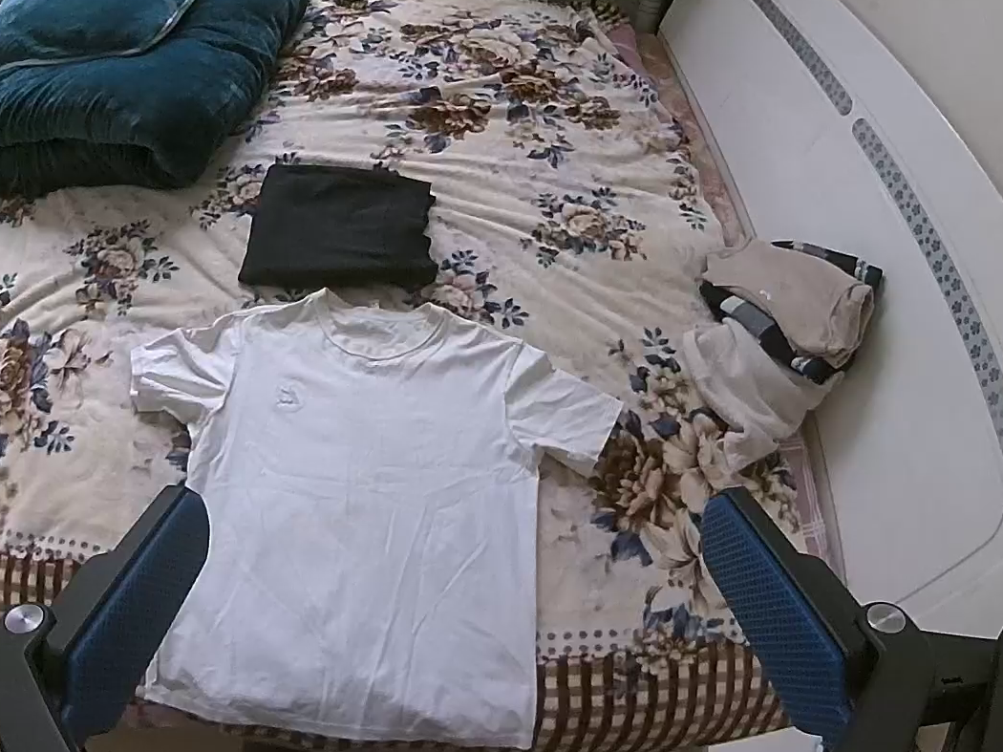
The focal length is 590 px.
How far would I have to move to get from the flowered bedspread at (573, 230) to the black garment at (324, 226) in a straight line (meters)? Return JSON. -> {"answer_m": 0.417}
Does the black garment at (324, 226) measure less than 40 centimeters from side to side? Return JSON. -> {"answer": true}
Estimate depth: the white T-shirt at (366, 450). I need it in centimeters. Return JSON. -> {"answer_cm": 73.2}
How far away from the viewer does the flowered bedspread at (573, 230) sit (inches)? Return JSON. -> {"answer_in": 38.6}
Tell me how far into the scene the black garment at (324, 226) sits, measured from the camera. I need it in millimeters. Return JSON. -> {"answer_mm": 917}
